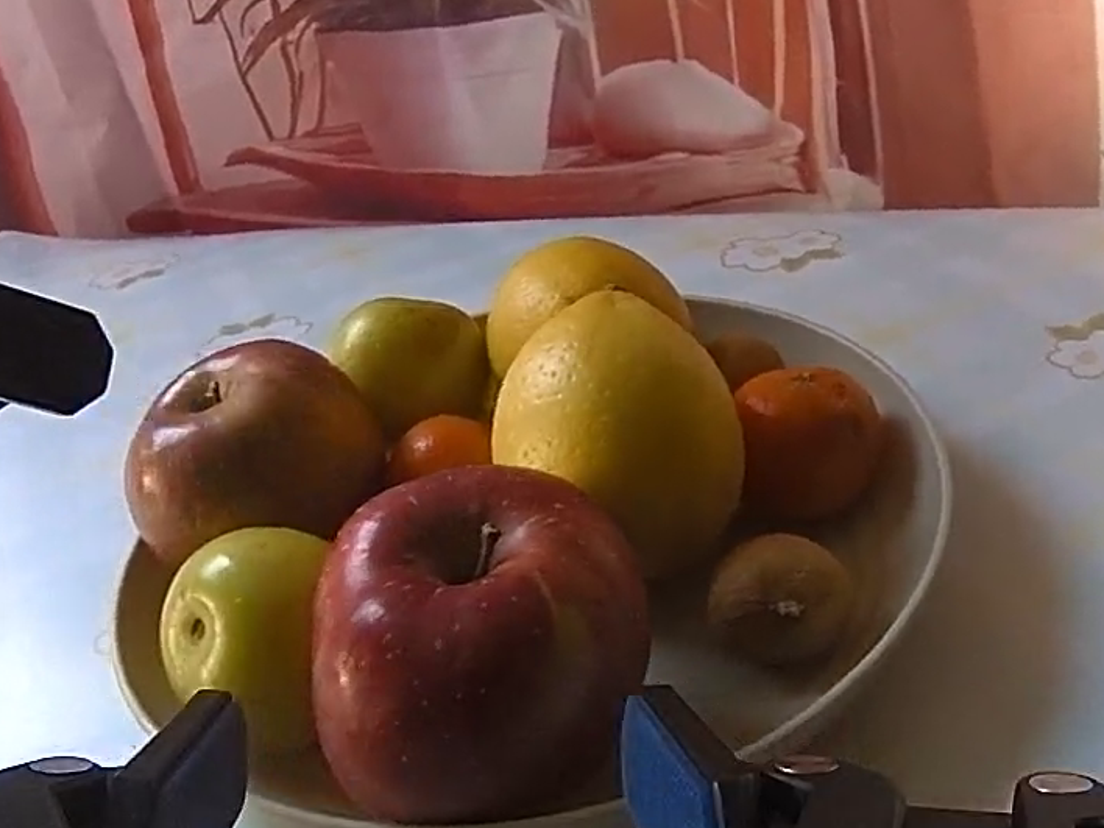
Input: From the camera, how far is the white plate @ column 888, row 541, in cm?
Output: 24.7 cm
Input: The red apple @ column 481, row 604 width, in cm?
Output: 5.9 cm
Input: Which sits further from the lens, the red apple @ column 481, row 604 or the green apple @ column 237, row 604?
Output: the green apple
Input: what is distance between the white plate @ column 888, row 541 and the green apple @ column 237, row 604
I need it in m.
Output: 0.143 m
